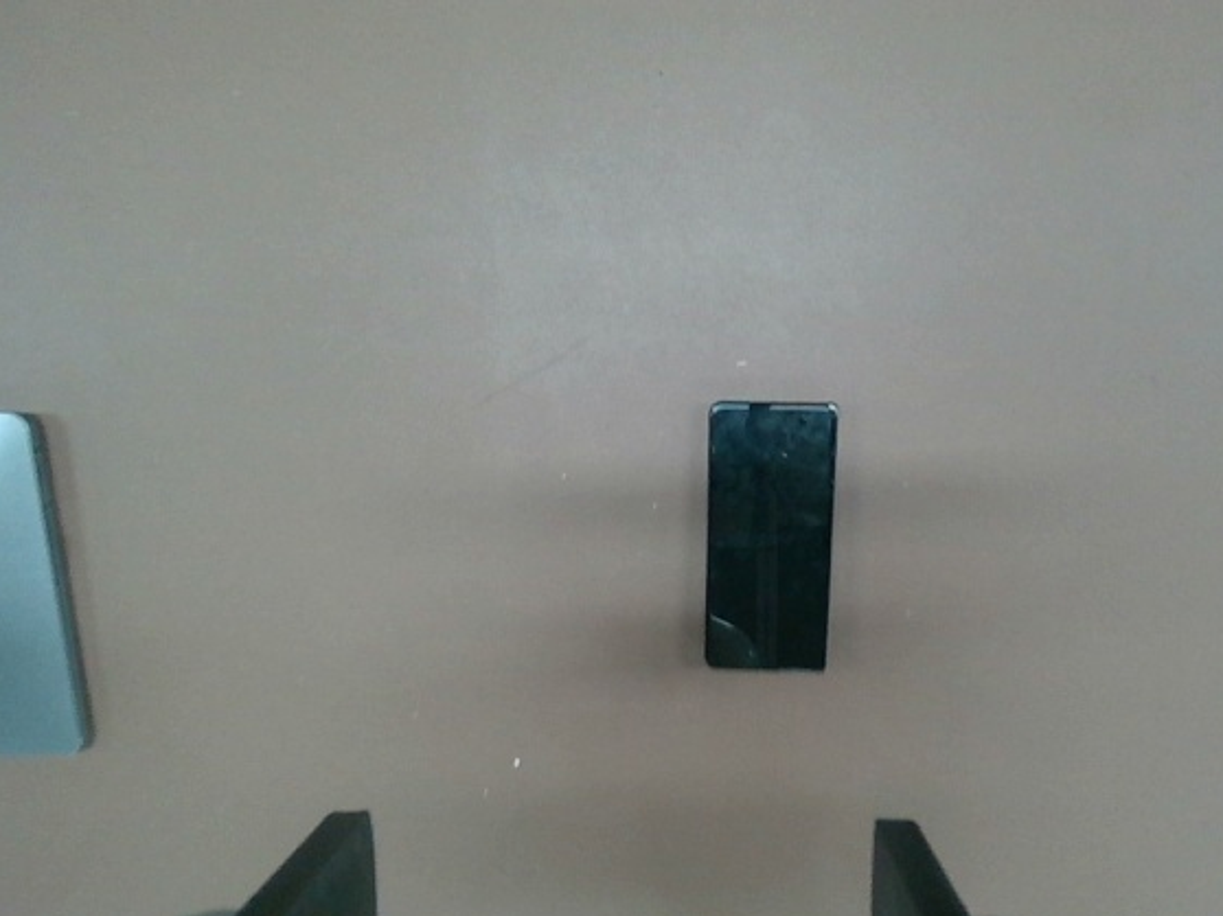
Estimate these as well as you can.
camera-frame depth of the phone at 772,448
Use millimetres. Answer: About 473 millimetres.
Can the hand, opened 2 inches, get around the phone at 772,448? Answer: No.
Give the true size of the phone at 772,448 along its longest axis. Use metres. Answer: About 0.152 metres.
